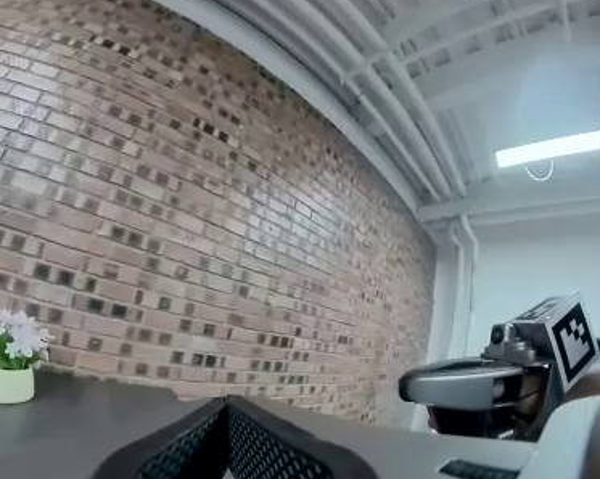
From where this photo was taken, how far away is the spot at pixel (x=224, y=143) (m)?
around 0.986 m

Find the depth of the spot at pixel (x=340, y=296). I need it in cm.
around 145.2 cm

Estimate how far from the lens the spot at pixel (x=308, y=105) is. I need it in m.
around 1.485 m

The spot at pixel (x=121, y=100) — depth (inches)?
around 26.8 in

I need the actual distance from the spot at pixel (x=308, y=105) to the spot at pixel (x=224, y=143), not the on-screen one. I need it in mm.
around 758 mm

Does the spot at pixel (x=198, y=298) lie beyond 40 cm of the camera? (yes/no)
yes

